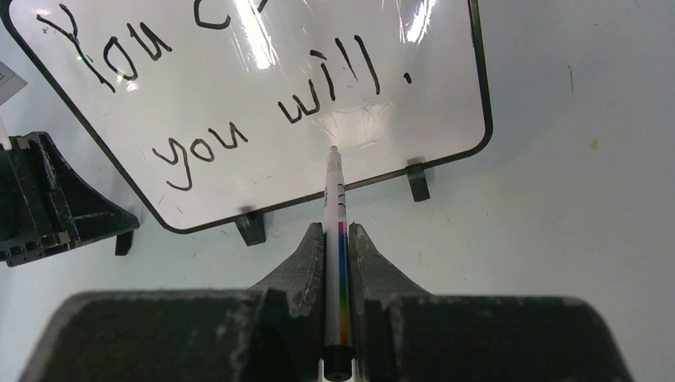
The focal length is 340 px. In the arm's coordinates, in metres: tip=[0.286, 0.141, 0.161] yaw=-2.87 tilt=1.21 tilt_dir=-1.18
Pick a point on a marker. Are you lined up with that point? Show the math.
Marker: pixel (338, 353)
Spot straight below the gripper: (339, 231)
Offset right in the image ≈ 0.015 m
Offset up in the image ≈ -0.042 m
Image right, in the arm's axes = (cos(yaw), sin(yaw)) = (cos(-2.87), sin(-2.87)) = (-0.963, -0.268)
Image up, in the arm's axes = (-sin(yaw), cos(yaw)) = (0.268, -0.963)
Move = offset right · image right + offset up · image up = 0.015 · (-0.963, -0.268) + (-0.042) · (0.268, -0.963) = (-0.026, 0.036) m
New position = tip + move = (0.286, 0.141) + (-0.026, 0.036) = (0.260, 0.177) m
Length of the move = √((-0.026)² + 0.036²) = 0.044 m
Lined up (within 0.02 m)? 0.044 ≥ 0.02, so no
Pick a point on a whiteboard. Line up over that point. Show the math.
Whiteboard: pixel (214, 89)
Spot straight below the gripper: (339, 231)
Offset right in the image ≈ -0.106 m
Offset up in the image ≈ 0.117 m
Image right, in the arm's axes = (cos(yaw), sin(yaw)) = (cos(-2.87), sin(-2.87)) = (-0.963, -0.268)
Image up, in the arm's axes = (-sin(yaw), cos(yaw)) = (0.268, -0.963)
Move = offset right · image right + offset up · image up = -0.106 · (-0.963, -0.268) + 0.117 · (0.268, -0.963) = (0.133, -0.084) m
New position = tip + move = (0.286, 0.141) + (0.133, -0.084) = (0.419, 0.057) m
Length of the move = √(0.133² + (-0.084)²) = 0.157 m
Already lined up (within 0.02 m)? 0.157 ≥ 0.02, so no
